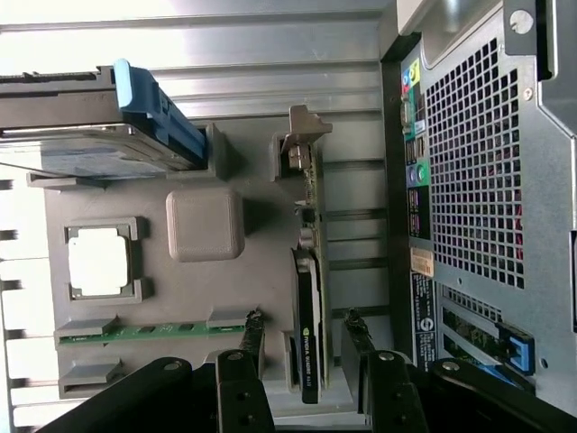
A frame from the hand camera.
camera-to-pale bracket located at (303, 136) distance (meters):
0.17
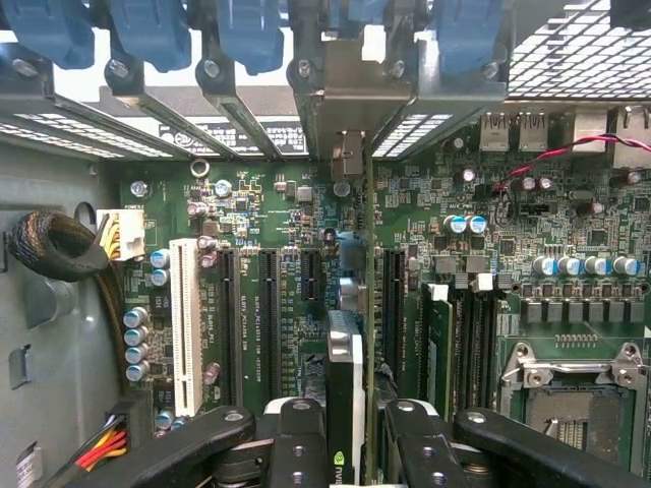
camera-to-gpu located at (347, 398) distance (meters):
0.13
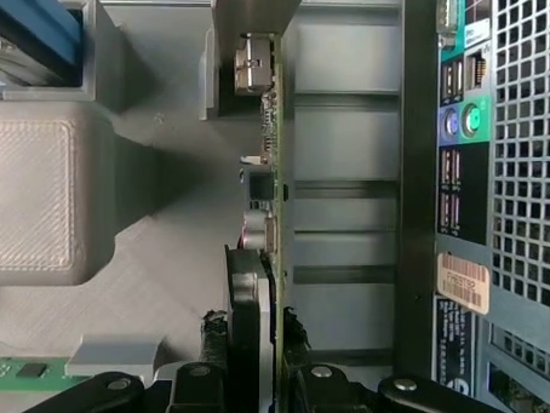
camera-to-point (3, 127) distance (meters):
0.07
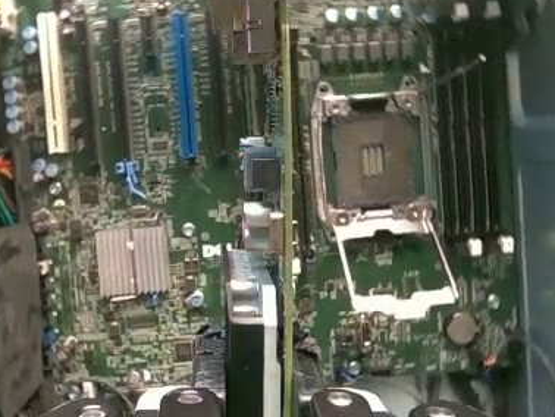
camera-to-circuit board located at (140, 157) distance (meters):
0.36
